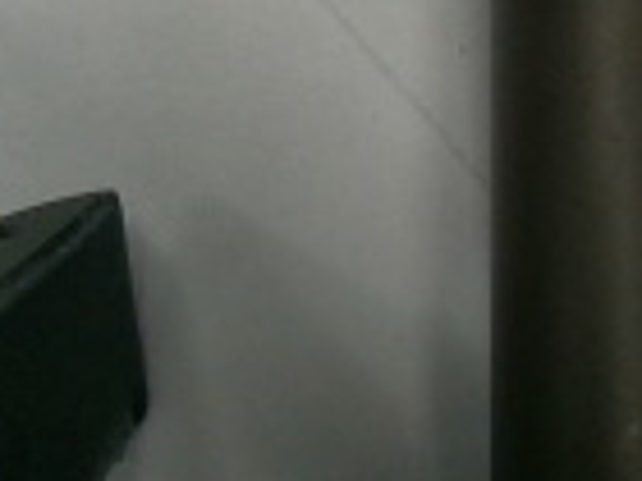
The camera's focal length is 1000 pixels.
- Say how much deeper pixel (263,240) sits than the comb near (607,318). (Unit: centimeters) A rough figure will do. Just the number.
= 2
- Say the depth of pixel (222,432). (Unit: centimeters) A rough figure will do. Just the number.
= 10
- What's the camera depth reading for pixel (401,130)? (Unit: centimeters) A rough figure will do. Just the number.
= 10
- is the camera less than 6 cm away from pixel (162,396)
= no
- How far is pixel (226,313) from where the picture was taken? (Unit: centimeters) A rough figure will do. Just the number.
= 10
